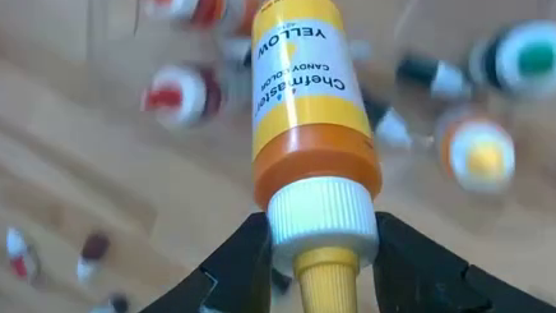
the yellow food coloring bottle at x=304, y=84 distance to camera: 11.3 centimetres
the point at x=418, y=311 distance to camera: 7.6 centimetres
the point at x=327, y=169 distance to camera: 10.1 centimetres
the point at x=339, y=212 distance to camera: 9.3 centimetres
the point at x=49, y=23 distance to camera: 36.4 centimetres
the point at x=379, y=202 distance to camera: 30.5 centimetres
